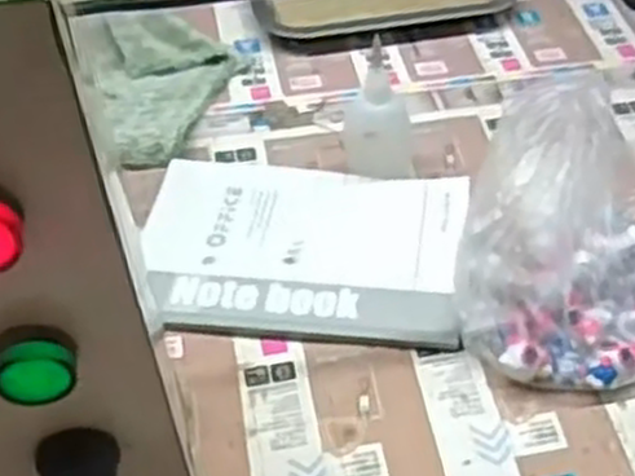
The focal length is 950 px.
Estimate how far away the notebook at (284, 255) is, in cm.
58.9
